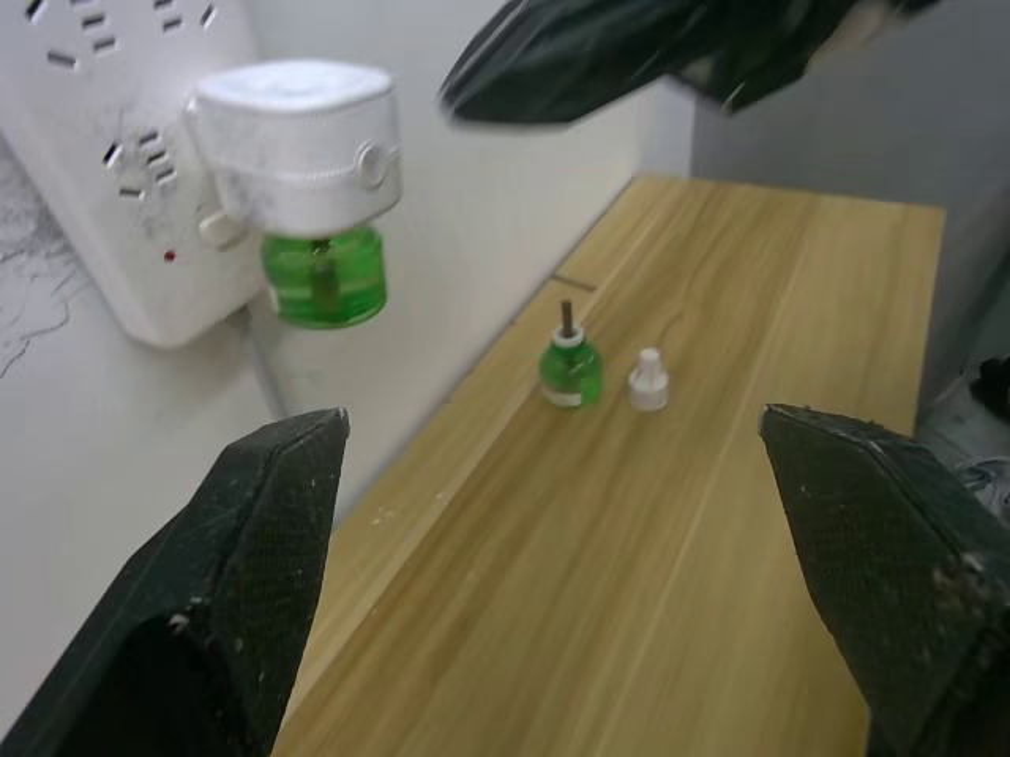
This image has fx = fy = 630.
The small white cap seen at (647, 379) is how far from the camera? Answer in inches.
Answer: 16.4 in
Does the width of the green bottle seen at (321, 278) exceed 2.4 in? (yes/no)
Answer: no
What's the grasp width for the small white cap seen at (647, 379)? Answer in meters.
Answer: 0.026 m
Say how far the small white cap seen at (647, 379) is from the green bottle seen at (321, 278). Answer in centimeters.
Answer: 26.3 cm
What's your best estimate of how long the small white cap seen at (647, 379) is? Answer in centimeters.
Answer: 4.3 cm
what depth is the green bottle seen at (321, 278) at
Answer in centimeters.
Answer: 20.8 cm
